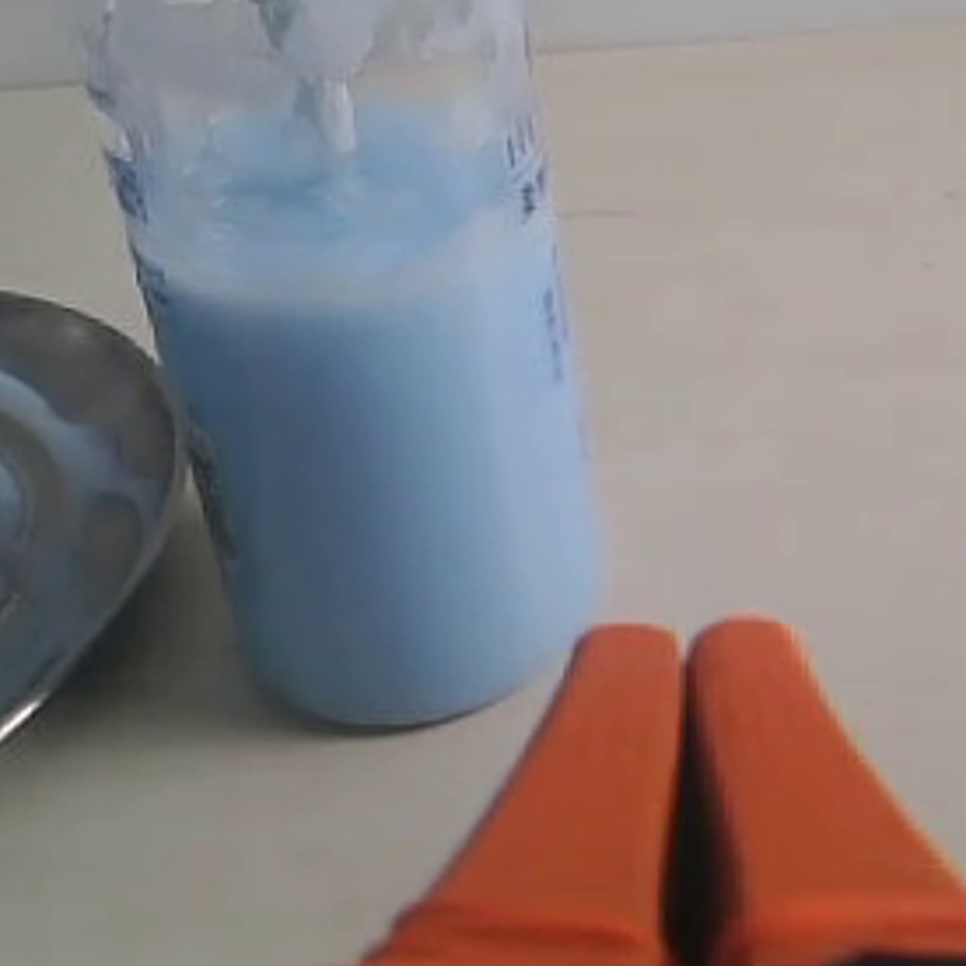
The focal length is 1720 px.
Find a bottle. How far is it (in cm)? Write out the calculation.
Position in the image: (306, 36)
Edges: (107, 139), (529, 79)
Apparent size = sqrt((529 - 107)^2 + (139 - 79)^2) = 426 px
True size ≈ 8.0 cm
Distance = focal length * true size / apparent size = 1720 * 8.0 / 426 = 32.3 cm
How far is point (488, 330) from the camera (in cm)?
34.0
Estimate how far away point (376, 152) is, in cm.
31.5
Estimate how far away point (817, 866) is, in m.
0.085
